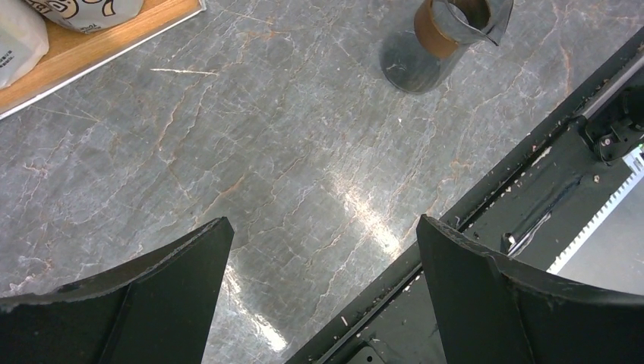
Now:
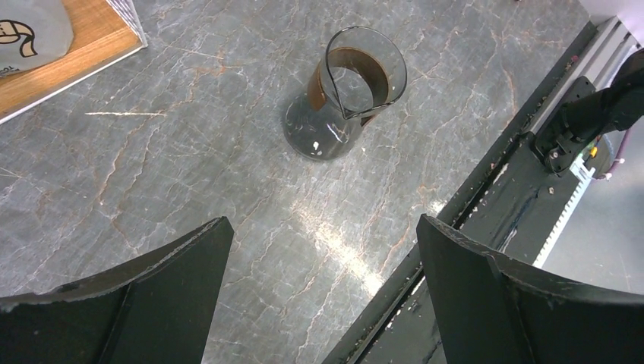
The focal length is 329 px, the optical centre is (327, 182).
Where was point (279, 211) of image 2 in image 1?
[313, 172]
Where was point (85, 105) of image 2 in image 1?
[150, 61]
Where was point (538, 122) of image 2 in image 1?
[594, 106]
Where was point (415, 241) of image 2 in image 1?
[441, 213]
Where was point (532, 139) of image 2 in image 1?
[583, 124]
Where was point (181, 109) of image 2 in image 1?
[232, 70]
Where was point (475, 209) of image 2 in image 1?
[509, 189]
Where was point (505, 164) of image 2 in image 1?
[548, 147]
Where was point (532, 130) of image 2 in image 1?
[585, 113]
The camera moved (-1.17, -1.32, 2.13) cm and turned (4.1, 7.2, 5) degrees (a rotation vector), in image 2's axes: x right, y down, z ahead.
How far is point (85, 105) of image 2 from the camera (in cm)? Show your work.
Match in image 1: (150, 61)
Lens distortion: small
With the camera's turn undone = (150, 61) rotated by (-4.1, -7.2, -5) degrees = (88, 97)
Shift in y = 97 − 105 = -8 px, too small to triangulate
Depth by eye ≈ 30.7 cm
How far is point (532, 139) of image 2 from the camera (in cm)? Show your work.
Match in image 1: (583, 124)
Lens distortion: small
With the camera's turn undone = (583, 124) rotated by (-4.1, -7.2, -5) degrees = (516, 133)
Shift in x = 516 − 532 = -16 px
Pixels from centre = 516 − 327 = 189 px
Depth = (focal length × move right − pixels from centre × move ahead) ÷ shift = (329 × (-1.17) − 189 × 2.13) ÷ (-16) = (-384.93 − 402.57) ÷ (-16) = -787.5 ÷ (-16) = 49.2 cm
